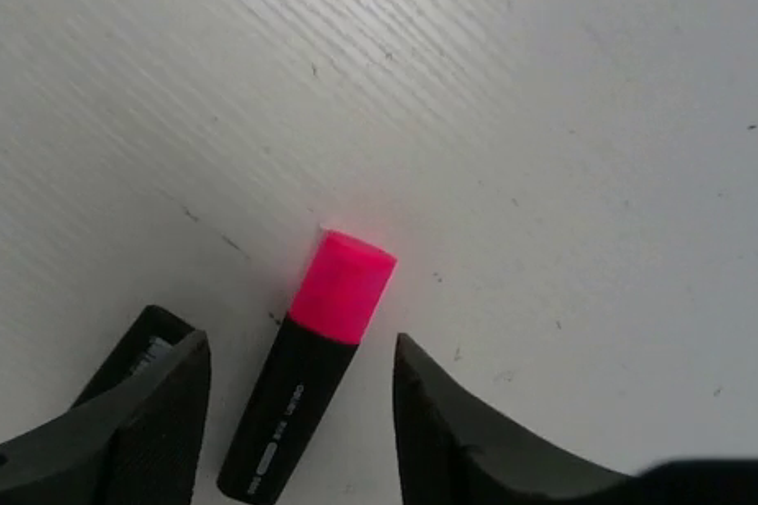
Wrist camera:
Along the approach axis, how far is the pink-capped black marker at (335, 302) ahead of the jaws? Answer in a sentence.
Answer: Looking down the gripper's axis, the fingertips are behind the pink-capped black marker at (335, 302) by 1.9 inches.
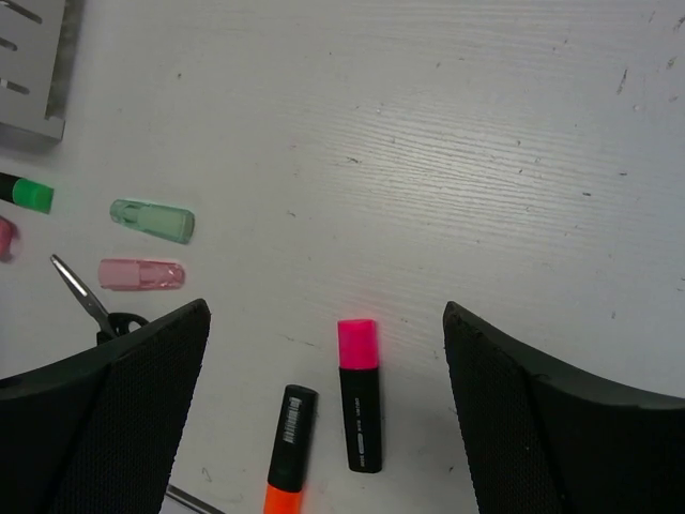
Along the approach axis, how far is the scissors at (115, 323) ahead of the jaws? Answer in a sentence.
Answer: Looking down the gripper's axis, the fingertips are behind the scissors at (115, 323) by 4.3 inches.
